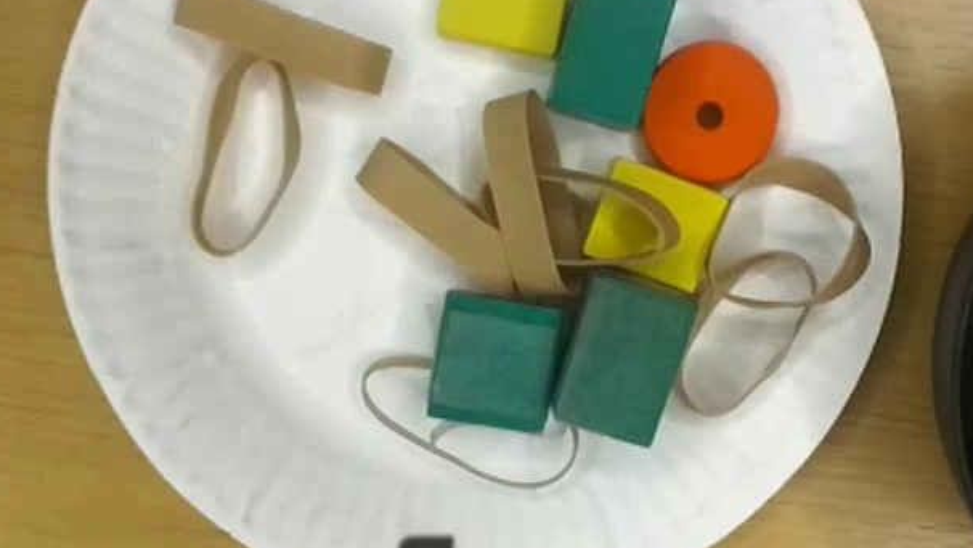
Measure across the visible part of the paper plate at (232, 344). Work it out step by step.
Real size ≈ 22.9 cm
Opposite edges: (52, 220), (899, 220)
Apparent size = 899 − 52 = 847 px
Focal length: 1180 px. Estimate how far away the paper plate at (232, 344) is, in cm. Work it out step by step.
Distance = focal length × real size ÷ apparent size = 1180 × 22.9 ÷ 847 = 31.9 cm
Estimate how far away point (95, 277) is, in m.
0.318
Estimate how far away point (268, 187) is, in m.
0.328
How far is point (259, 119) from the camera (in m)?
0.324
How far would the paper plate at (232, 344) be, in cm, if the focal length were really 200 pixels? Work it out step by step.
Distance = focal length × real size ÷ apparent size = 200 × 22.9 ÷ 847 = 5.4 cm
